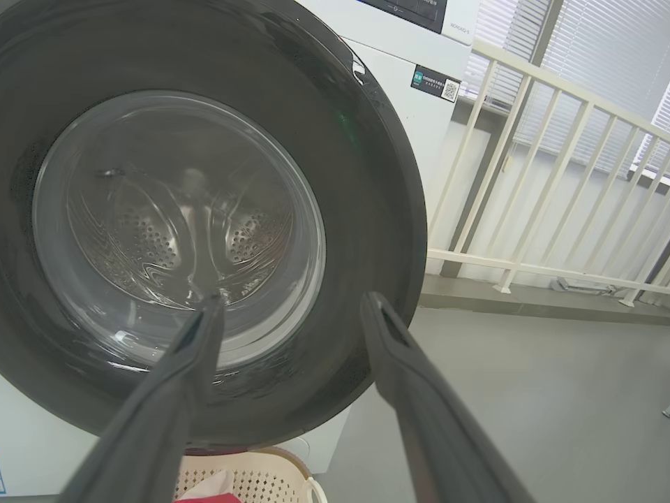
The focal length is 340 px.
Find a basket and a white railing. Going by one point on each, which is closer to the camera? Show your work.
Basket: at (272, 477), depth ≈ 52.2 cm
White railing: at (613, 224), depth ≈ 180.2 cm
Depths: 52.2 < 180.2
Answer: basket
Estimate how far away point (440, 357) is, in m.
1.162
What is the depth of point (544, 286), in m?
1.969
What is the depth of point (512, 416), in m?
0.940
